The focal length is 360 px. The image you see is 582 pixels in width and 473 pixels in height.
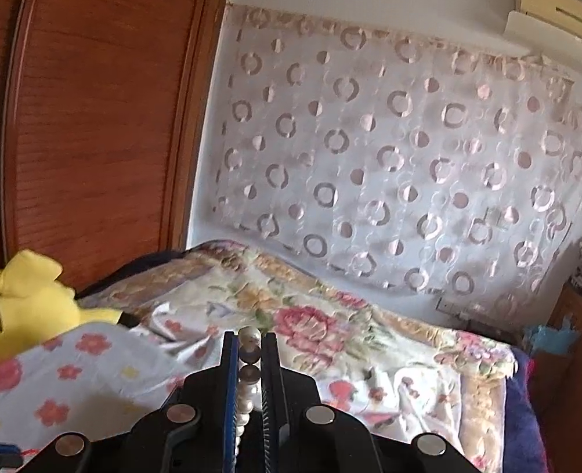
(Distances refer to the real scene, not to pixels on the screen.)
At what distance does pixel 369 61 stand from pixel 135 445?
2148mm

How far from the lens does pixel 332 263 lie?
7.244 feet

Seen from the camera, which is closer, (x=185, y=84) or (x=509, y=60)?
(x=185, y=84)

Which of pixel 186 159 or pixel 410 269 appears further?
pixel 410 269

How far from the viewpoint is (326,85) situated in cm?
198.0

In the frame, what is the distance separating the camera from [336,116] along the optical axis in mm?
2006

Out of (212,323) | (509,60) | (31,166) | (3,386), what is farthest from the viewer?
(509,60)

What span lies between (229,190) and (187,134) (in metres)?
1.009

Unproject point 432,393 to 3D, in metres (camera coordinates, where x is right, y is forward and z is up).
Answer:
(0.436, 0.944, -0.459)

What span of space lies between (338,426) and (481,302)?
2.154 metres

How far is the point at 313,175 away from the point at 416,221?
0.666 metres

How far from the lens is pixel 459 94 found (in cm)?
172.8

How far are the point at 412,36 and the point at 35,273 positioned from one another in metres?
2.084

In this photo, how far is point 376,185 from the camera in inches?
79.29

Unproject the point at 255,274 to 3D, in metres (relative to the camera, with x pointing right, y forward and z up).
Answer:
(-0.136, 1.373, -0.148)

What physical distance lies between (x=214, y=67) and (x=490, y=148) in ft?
5.887

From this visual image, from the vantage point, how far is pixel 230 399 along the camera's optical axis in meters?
0.083

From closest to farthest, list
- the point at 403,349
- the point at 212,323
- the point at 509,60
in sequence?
the point at 212,323, the point at 403,349, the point at 509,60

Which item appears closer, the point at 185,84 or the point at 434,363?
the point at 434,363

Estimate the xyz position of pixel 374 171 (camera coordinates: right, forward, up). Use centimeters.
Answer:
(48.4, 200.1, 37.3)

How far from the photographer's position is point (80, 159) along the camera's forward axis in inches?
35.78

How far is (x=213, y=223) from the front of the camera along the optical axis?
2446mm

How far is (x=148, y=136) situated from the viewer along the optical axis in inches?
45.50
